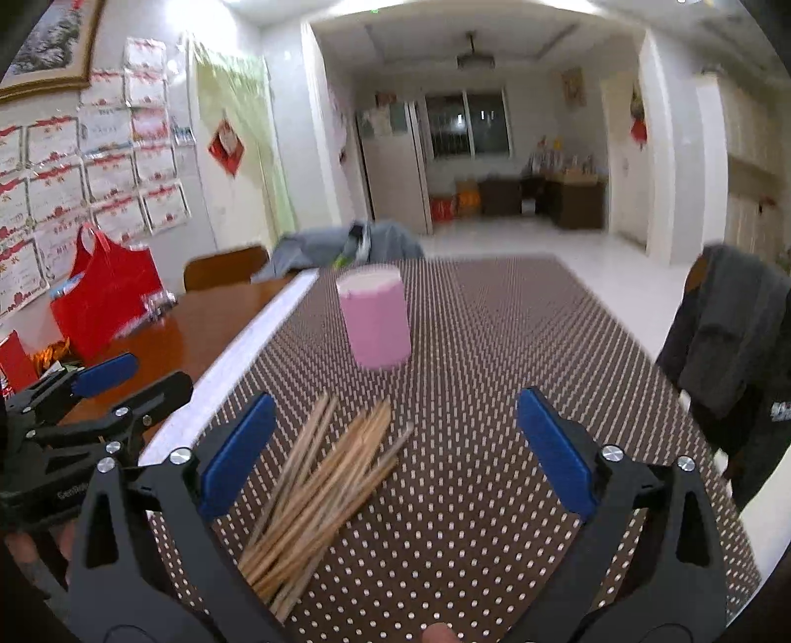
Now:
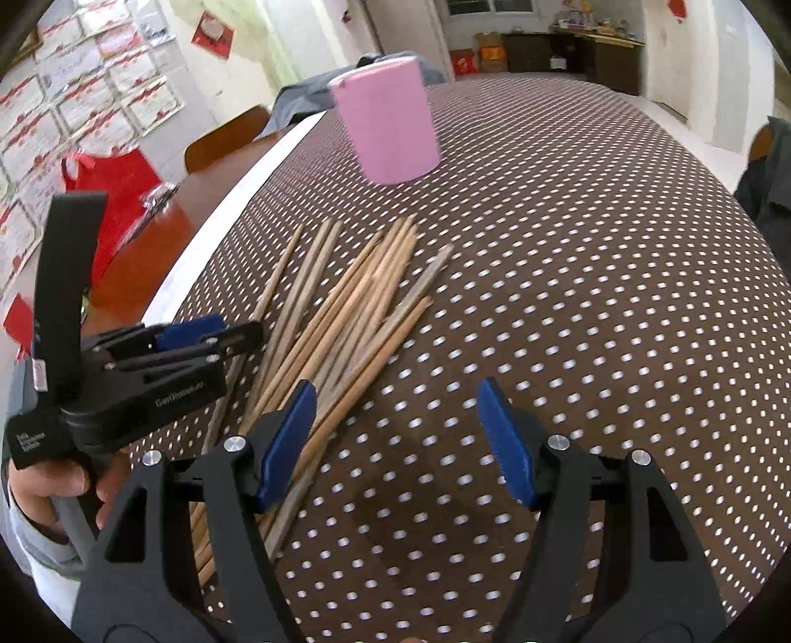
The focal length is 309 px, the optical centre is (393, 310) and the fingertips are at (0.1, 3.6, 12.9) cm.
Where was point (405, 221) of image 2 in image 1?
[384, 401]
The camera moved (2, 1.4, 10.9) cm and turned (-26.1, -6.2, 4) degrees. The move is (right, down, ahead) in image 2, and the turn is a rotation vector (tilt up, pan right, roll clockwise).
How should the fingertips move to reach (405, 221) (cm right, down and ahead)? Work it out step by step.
Same point in image 1: (384, 401)
Lens distortion: too large to triangulate
Depth by eye ≈ 23.7 cm
Right of the camera ≈ 0.9 cm
Down from the camera ≈ -7.0 cm
From the fingertips = (right, down, depth) − fingertips = (0.9, -7.0, 23.7) − (0.1, 3.6, 12.9) = (0.8, -10.6, 10.8) cm
Between the fingers? no
